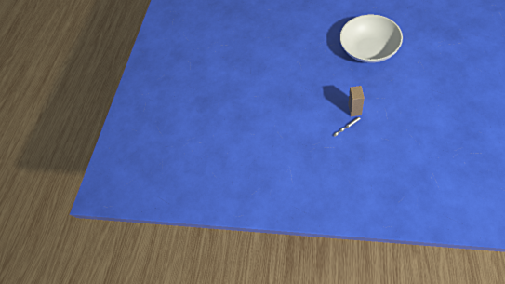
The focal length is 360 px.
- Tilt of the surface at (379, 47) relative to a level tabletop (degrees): 1
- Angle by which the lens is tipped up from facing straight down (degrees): 28
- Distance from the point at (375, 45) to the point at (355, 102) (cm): 20.4
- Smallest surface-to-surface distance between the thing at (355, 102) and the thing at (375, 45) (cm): 8.8
